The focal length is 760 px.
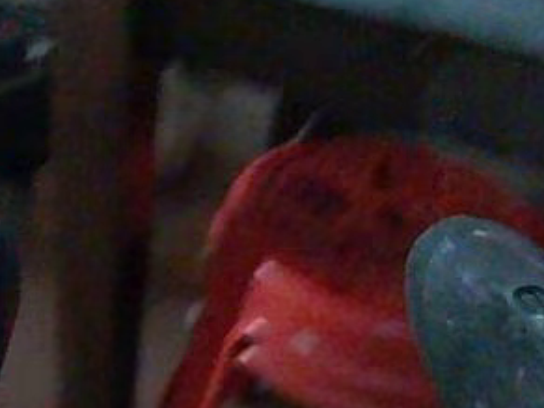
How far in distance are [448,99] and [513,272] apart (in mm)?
356

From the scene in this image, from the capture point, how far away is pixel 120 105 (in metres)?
0.516

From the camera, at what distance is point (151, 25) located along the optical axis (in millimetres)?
480

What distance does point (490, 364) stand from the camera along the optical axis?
0.081 meters

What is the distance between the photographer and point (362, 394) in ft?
1.917

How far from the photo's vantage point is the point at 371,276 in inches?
23.03

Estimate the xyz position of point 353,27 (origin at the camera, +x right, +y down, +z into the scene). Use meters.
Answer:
(0.043, -0.096, 0.422)

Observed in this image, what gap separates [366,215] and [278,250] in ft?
0.252

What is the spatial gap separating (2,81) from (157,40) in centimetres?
44.8

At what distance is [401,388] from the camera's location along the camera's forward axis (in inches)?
22.40

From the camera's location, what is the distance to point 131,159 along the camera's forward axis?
0.561 meters

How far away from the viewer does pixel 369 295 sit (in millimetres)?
575

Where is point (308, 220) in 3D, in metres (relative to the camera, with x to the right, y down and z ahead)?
(0.028, 0.014, 0.633)

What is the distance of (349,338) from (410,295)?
18.72 inches
